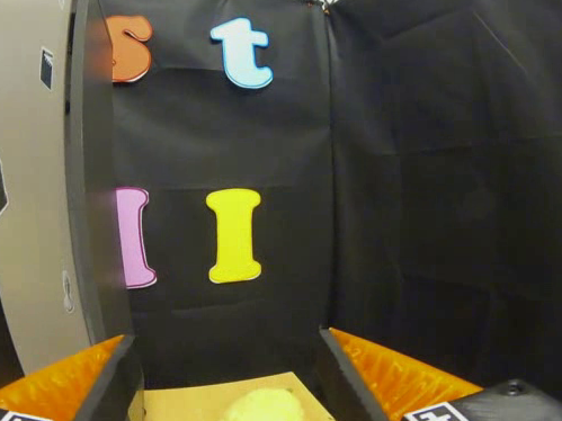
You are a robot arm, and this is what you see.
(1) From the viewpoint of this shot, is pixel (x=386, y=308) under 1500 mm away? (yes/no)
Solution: yes
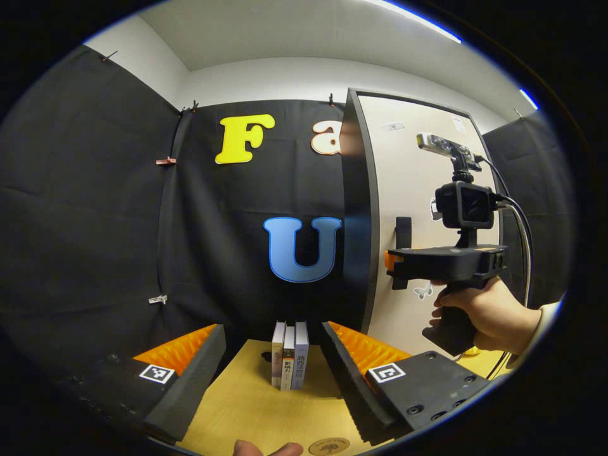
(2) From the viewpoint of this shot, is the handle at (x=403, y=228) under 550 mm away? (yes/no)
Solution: yes
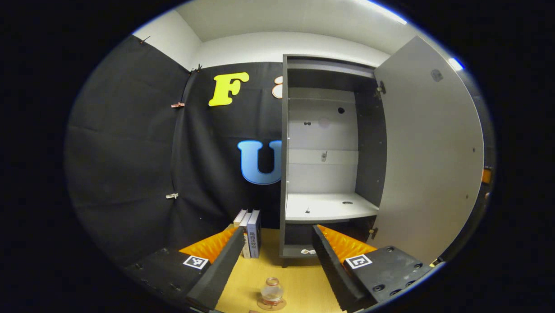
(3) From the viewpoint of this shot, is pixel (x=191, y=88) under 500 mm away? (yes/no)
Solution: no
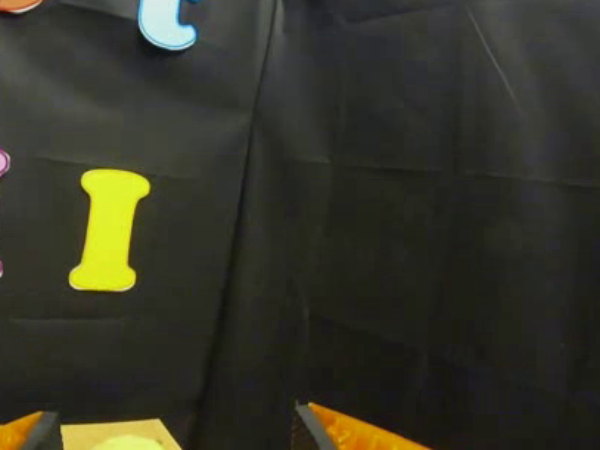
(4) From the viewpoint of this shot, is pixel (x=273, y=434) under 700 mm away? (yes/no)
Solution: no
